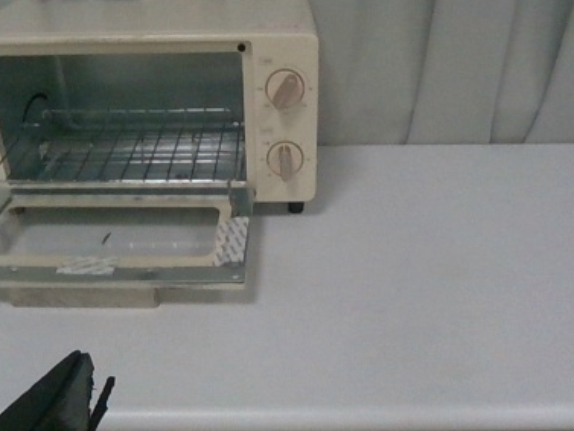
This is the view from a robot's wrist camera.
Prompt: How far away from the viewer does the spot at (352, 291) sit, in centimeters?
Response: ~55.1 centimeters.

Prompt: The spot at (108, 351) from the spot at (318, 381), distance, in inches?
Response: ~6.7 inches.

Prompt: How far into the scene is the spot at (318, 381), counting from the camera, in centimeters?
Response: ~45.6 centimeters.

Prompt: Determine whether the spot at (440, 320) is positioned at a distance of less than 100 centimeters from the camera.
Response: Yes.

